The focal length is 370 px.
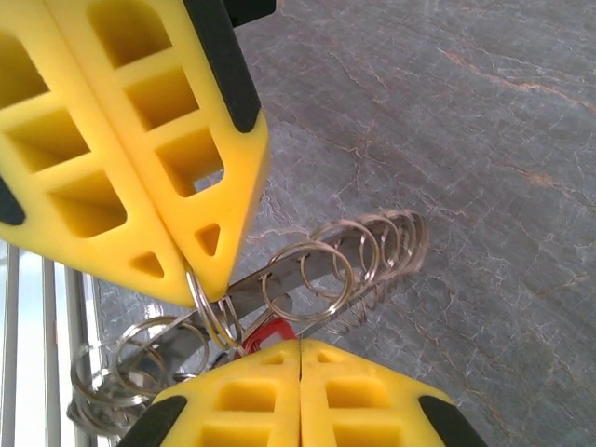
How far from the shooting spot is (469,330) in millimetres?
238

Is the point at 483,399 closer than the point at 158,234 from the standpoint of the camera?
No

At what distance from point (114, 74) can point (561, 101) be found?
392 millimetres

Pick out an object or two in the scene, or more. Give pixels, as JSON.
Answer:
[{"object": "keyring", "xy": [321, 264]}]

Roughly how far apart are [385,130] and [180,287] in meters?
0.300

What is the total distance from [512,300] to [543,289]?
0.023 m

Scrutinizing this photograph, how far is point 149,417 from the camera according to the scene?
58 millimetres

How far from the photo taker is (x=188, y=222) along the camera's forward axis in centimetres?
6.9

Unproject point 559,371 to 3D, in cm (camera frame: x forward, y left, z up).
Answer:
(22.0, -15.7, -9.2)

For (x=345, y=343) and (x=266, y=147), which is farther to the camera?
(x=345, y=343)

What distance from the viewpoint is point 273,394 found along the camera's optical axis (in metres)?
0.069

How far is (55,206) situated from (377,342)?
217 mm

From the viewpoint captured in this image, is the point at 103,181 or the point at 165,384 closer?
the point at 103,181

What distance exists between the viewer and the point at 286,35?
432 mm

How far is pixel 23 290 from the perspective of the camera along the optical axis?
29.3cm

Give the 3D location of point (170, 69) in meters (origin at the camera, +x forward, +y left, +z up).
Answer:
(0.063, 0.023, 0.026)

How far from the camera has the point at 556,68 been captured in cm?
35.5

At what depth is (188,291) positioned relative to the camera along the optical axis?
0.238ft
